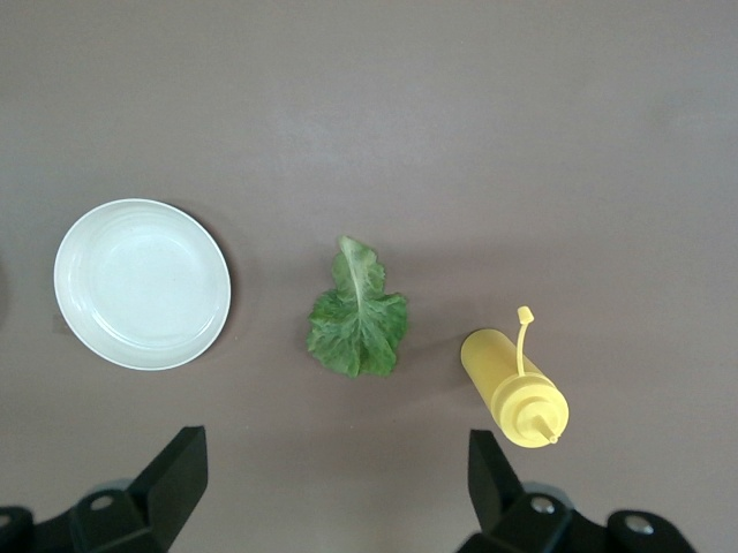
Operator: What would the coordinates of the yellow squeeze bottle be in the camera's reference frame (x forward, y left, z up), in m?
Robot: [0.380, -0.134, -0.111]
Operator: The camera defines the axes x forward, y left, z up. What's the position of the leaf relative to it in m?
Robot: [0.522, 0.016, -0.051]
